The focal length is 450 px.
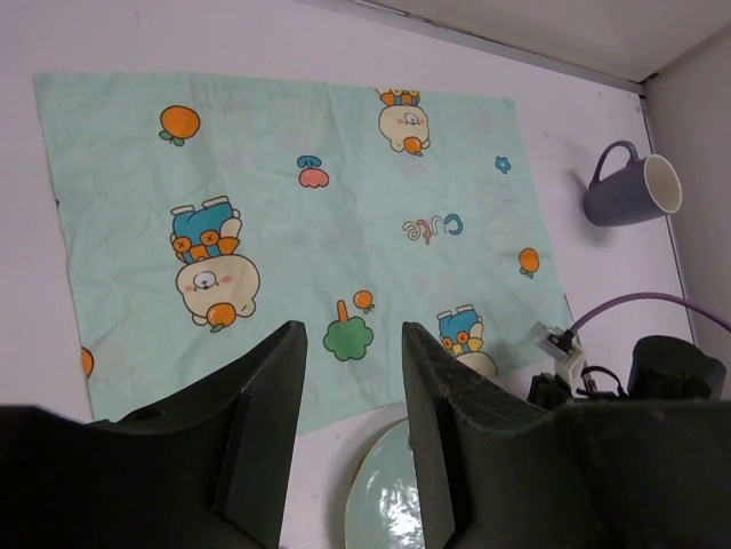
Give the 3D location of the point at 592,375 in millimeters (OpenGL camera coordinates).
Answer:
(306, -130, -608)

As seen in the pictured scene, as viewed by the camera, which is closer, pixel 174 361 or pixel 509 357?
pixel 174 361

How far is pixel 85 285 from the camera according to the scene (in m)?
0.36

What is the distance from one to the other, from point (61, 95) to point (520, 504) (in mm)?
472

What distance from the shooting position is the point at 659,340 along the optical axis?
432 mm

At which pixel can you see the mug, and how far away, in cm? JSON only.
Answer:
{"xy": [634, 189], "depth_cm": 58.8}

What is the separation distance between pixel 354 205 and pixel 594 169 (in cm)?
43.9

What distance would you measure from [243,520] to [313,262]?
377 millimetres

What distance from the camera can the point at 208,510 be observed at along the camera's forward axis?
0.216 feet

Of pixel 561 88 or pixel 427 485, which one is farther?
pixel 561 88

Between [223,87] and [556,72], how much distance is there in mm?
532

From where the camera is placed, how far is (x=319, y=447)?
421 mm

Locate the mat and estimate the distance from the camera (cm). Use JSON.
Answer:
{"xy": [298, 219], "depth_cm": 45.3}

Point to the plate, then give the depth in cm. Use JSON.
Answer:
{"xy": [383, 503], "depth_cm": 43.8}

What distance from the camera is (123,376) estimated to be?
36.0 cm

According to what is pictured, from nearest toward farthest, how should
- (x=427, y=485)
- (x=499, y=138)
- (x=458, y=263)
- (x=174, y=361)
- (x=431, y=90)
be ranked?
(x=427, y=485) < (x=174, y=361) < (x=458, y=263) < (x=431, y=90) < (x=499, y=138)

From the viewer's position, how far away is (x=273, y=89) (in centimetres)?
47.2

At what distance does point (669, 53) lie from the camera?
76.4cm

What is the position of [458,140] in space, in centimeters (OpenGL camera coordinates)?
(11.6, 18.2, -57.7)

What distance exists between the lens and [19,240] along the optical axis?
0.35m
